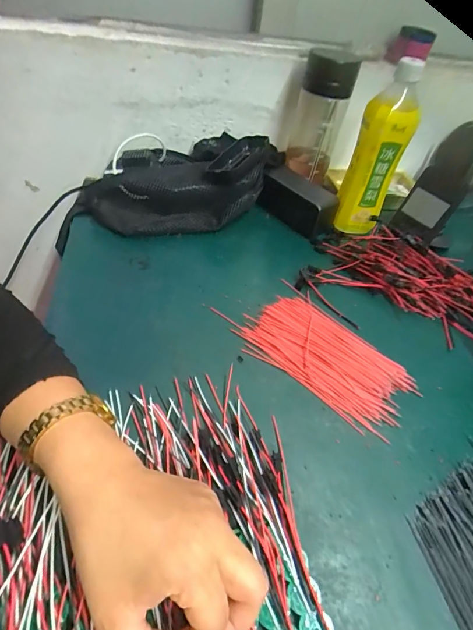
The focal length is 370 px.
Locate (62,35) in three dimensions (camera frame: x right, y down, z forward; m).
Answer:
(-0.230, -0.368, 0.483)

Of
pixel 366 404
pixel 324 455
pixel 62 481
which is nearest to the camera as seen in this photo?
pixel 62 481

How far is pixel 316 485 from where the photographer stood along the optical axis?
0.293 meters

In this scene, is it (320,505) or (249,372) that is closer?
(320,505)

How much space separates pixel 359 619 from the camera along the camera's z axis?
0.238 metres

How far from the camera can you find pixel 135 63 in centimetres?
51.0

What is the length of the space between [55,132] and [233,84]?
281 mm

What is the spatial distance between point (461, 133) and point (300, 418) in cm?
59.0

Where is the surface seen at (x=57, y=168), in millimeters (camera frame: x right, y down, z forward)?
(-293, -239, 599)

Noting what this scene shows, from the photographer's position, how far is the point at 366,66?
1.637 ft

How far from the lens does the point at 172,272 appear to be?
1.527 feet

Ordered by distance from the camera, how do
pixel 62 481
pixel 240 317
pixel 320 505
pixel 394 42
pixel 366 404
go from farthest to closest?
pixel 394 42 > pixel 240 317 > pixel 366 404 > pixel 320 505 > pixel 62 481

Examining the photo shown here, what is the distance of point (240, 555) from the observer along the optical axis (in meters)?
0.204

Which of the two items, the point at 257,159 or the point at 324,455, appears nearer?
the point at 324,455

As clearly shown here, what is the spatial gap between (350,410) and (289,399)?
0.057m

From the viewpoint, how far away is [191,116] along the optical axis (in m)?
0.574

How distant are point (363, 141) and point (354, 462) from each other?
1.228 ft

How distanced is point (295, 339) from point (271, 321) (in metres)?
0.034

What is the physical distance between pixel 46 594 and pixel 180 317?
256mm

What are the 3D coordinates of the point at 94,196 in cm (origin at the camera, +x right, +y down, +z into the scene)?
(-20.3, -17.0, 52.5)

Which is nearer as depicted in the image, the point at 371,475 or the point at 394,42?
the point at 371,475

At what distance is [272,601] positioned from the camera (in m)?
0.234

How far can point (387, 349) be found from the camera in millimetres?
405
